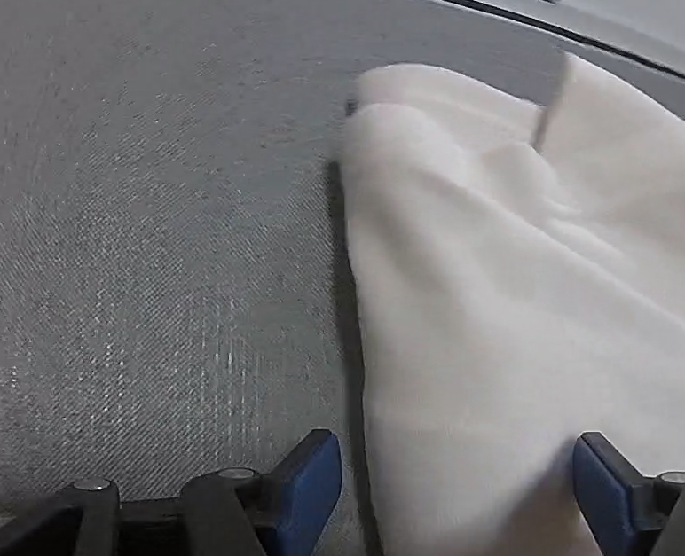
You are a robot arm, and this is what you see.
Looking at this photo, what's the depth of the white garment seen at [595, 297]? 0.187 meters
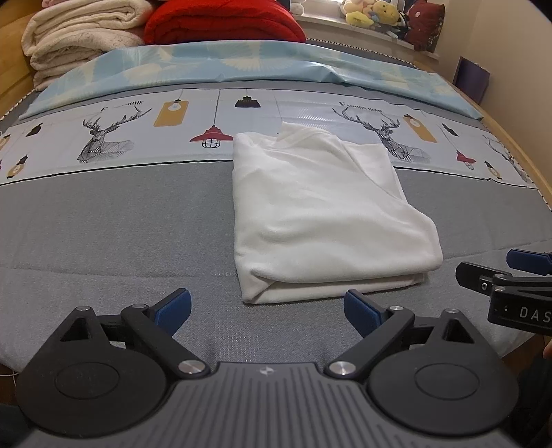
Looking at this photo, what's the depth of the folded white soft cotton garment seen at [324, 214]? 0.279 meters
